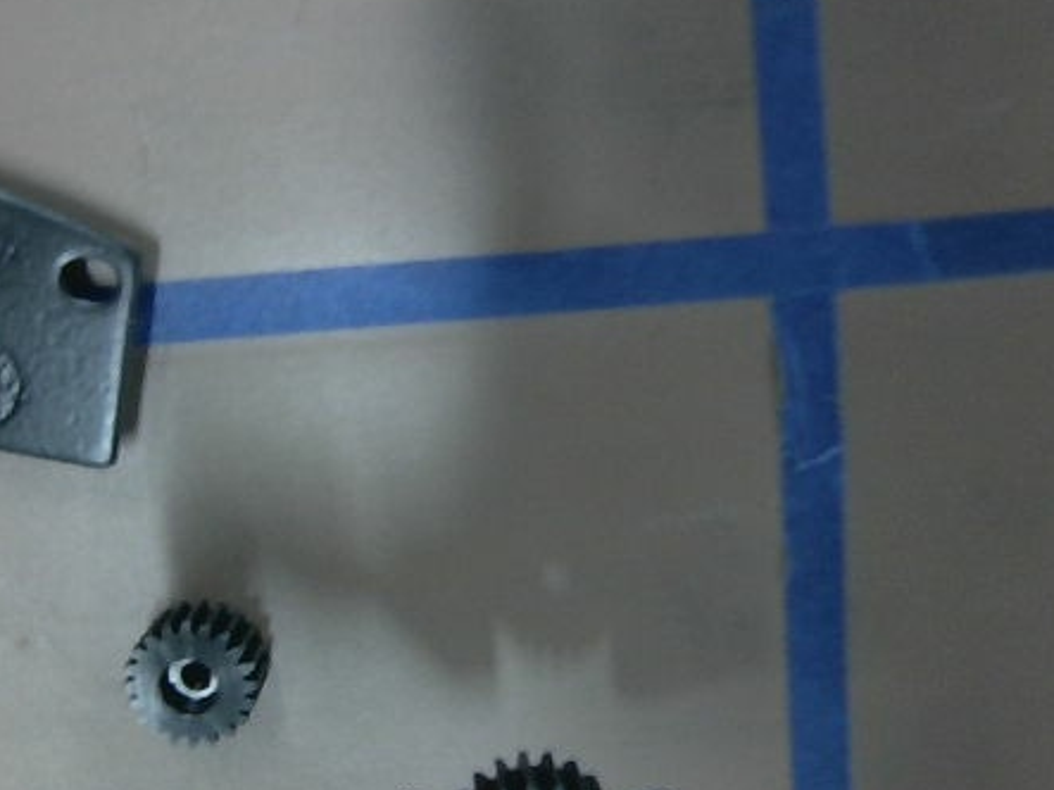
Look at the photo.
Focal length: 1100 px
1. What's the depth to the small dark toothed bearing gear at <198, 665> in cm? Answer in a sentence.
I'd estimate 18.3 centimetres.
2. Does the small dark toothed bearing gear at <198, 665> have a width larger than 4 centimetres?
No
